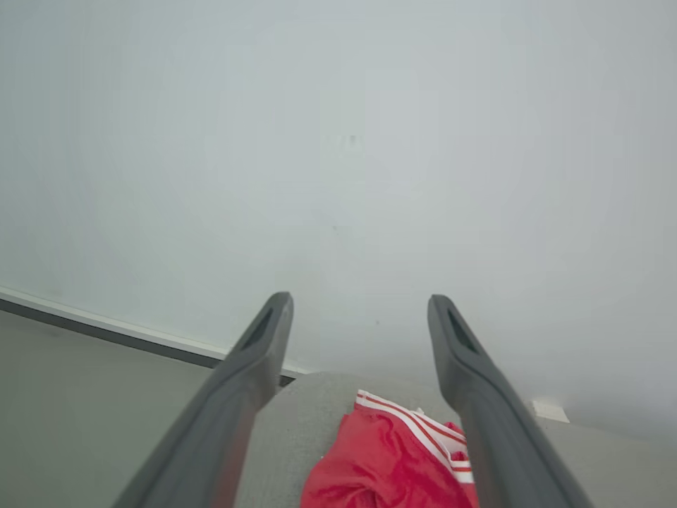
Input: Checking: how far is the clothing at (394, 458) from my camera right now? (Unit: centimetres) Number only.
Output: 28.2
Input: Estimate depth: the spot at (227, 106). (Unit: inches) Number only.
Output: 20.8
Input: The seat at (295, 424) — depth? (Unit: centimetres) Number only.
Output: 40.1
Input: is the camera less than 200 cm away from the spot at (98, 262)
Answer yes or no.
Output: Yes
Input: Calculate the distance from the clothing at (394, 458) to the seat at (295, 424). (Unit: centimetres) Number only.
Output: 15.7
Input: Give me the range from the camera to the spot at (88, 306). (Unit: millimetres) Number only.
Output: 770
